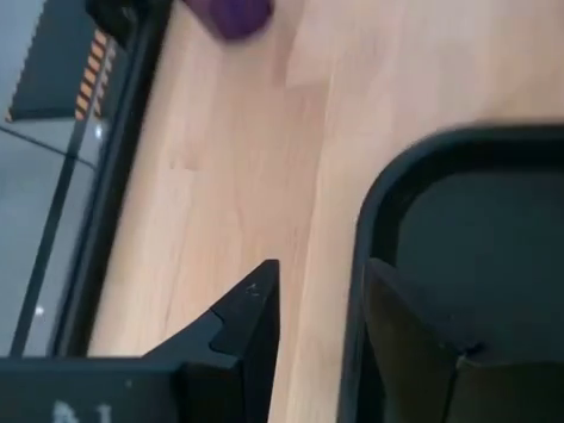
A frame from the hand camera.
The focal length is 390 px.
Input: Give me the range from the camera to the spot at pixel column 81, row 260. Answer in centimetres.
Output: approx. 29.2 centimetres
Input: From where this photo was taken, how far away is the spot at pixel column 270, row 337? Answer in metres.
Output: approx. 0.083 metres
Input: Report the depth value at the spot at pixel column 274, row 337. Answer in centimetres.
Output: approx. 9.0 centimetres
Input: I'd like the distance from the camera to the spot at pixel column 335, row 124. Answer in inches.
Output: approx. 10.4 inches
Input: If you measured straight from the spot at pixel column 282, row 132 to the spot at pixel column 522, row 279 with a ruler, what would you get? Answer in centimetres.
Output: approx. 17.5 centimetres
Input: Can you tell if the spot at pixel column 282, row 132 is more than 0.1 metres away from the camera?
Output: yes
